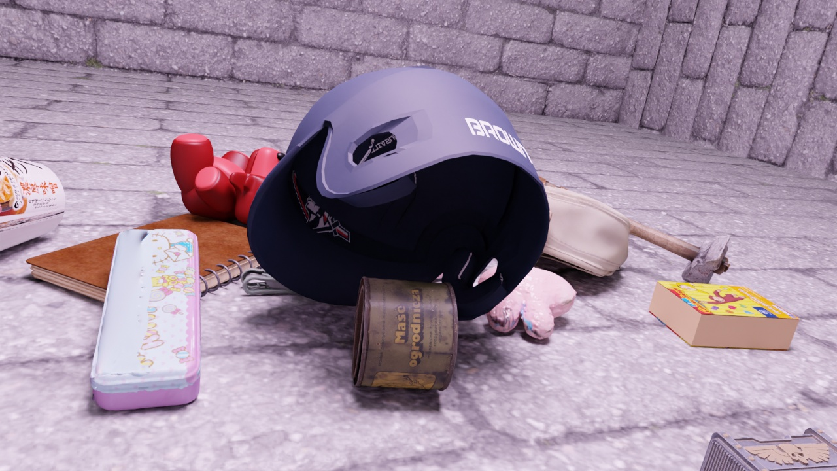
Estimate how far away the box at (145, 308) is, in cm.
50.5
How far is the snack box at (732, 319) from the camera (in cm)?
70.4
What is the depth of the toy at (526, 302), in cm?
65.2
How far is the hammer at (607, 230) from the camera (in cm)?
85.5
